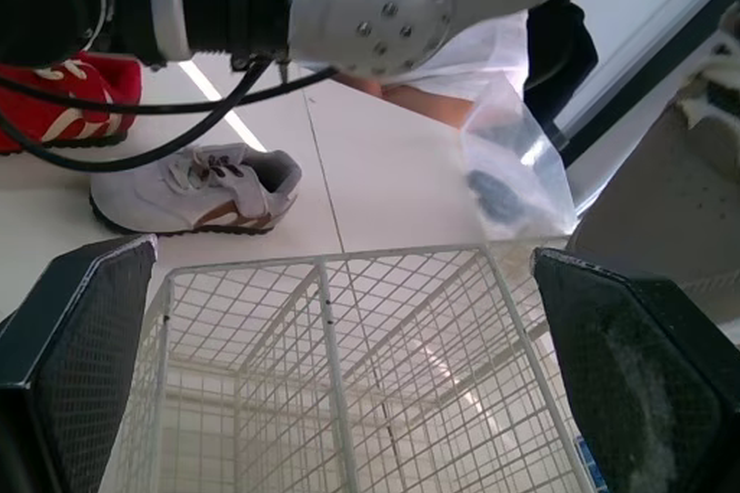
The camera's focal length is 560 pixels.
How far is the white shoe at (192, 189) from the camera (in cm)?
41.2
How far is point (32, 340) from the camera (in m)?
0.06
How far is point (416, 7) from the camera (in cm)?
20.5
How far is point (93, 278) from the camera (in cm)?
7.4
